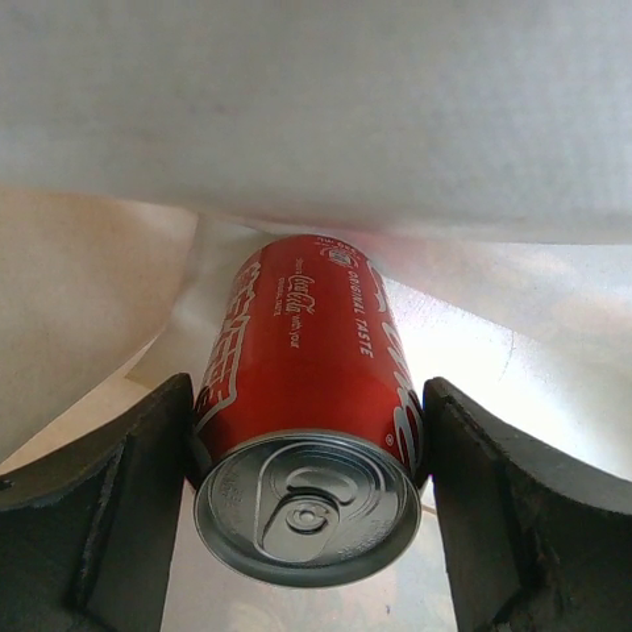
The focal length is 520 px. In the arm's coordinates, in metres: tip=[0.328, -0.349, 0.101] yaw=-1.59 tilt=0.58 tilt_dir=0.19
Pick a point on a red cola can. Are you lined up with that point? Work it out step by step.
Red cola can: pixel (308, 441)
Going straight down, the gripper lands at: (311, 382)
Offset right in the image: about 0.006 m
Offset up in the image: about 0.007 m (measured in the arm's xy plane; from this camera angle, the point appears below the landing spot)
Image right, in the arm's axes = (cos(yaw), sin(yaw)) = (cos(-1.59), sin(-1.59)) = (-0.019, -1.000)
Image up, in the arm's axes = (-sin(yaw), cos(yaw)) = (1.000, -0.019)
Move = offset right * image right + offset up * image up = 0.006 * (-0.019, -1.000) + 0.007 * (1.000, -0.019) = (0.007, -0.006) m
Goal = tip + move = (0.328, -0.349) + (0.007, -0.006) = (0.335, -0.355) m
Length of the move = sqrt(0.007^2 + (-0.006)^2) = 0.009 m
Lined up (within 0.02 m)? 0.009 < 0.02, so yes
